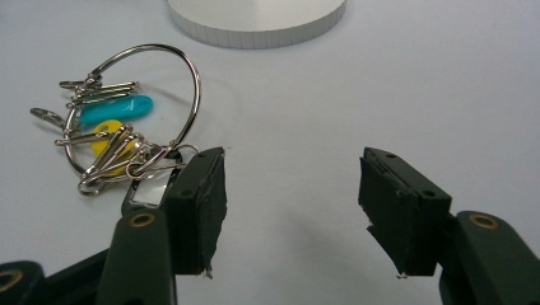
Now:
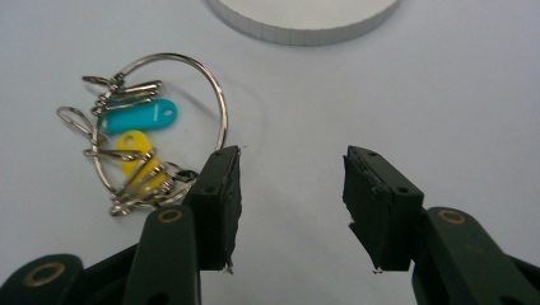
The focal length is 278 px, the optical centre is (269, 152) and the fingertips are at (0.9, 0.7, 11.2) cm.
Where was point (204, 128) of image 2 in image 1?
[180, 115]
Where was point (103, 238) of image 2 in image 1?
[71, 221]
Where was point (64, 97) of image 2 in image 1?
[38, 102]
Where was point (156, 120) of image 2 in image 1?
[131, 109]
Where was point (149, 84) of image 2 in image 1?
[126, 82]
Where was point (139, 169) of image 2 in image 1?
[112, 143]
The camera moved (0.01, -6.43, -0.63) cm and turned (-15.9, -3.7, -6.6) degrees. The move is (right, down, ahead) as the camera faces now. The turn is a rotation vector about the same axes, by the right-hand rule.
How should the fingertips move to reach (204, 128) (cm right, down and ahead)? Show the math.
Match in image 1: (180, 115)
Lens distortion: small
With the camera's turn undone = (180, 115) rotated by (15.9, 3.7, 6.6) degrees = (203, 23)
Disparity in y = 23 - 128 = -105 px
Pixels from centre = 23 - 152 = -129 px
Depth = (focal length * move down - pixels from centre * move ahead) / disparity = (278 * (-6.43) - (-129) * (-0.63)) / (-105) = (-1787.54 - 81.27) / (-105) = -1868.81 / (-105) = 17.8 cm
Right of the camera = (x - centre x) * depth / focal length = (204 - 269) * 17.8 / 278 = -4.2 cm
Down from the camera = (y - centre y) * depth / focal length = (128 - 152) * 17.8 / 278 = -1.5 cm
Offset = (right, down, depth) - fingertips = (-4.2, -1.5, 17.8) - (0.9, 0.7, 11.2) = (-5.1, -2.2, 6.6) cm
Is that point where the fingertips would close? no
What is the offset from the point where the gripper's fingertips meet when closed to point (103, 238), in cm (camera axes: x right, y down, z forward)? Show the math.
Match in image 1: (71, 221)
Lens distortion: small
With the camera's turn undone = (71, 221) rotated by (15.9, 3.7, 6.6) degrees = (98, 121)
Disparity in y = 121 - 238 = -117 px
Pixels from centre = 121 - 152 = -31 px
Depth = (focal length * move down - pixels from centre * move ahead) / disparity = (278 * (-6.43) - (-31) * (-0.63)) / (-117) = (-1787.54 - 19.53) / (-117) = -1807.07 / (-117) = 15.4 cm
Right of the camera = (x - centre x) * depth / focal length = (103 - 269) * 15.4 / 278 = -9.2 cm
Down from the camera = (y - centre y) * depth / focal length = (238 - 152) * 15.4 / 278 = 4.8 cm
Offset = (right, down, depth) - fingertips = (-9.2, 4.8, 15.4) - (0.9, 0.7, 11.2) = (-10.1, 4.1, 4.2) cm
Is that point where the fingertips would close? no
